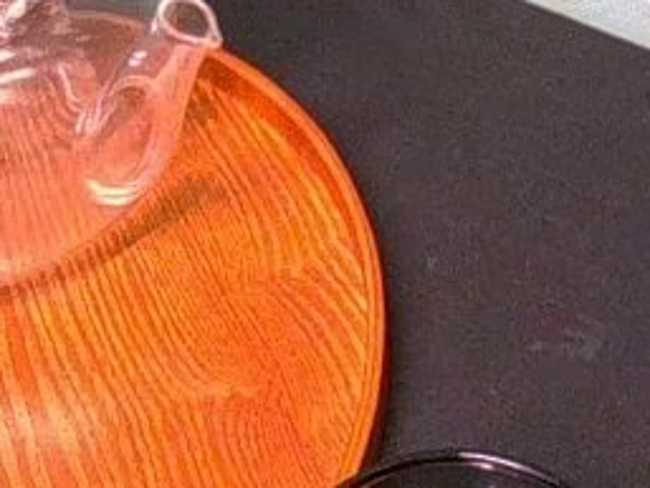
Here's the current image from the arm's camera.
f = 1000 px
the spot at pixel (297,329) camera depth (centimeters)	28.0
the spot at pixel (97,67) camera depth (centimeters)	27.2
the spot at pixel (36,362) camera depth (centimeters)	28.1
